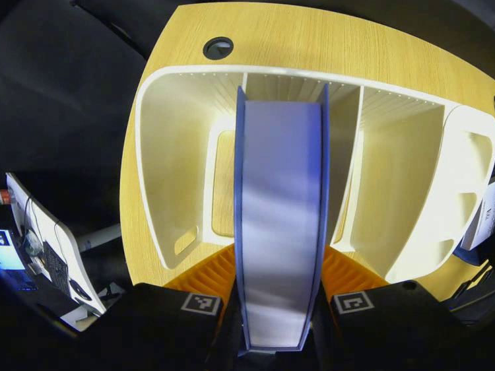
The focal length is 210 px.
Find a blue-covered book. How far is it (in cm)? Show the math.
Pixel: (280, 212)
Edge pixels: (234, 218), (327, 218)
Size in the image = 327 - 234 = 93 px
Actual size ≈ 4.5 cm
Depth = focal length × actual size / size in the image = 210 × 4.5 / 93 = 10.2 cm
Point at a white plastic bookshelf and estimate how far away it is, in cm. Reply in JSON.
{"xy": [175, 166], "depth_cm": 19.8}
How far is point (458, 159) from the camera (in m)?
0.136
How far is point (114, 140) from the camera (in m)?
0.628
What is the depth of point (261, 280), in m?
0.093
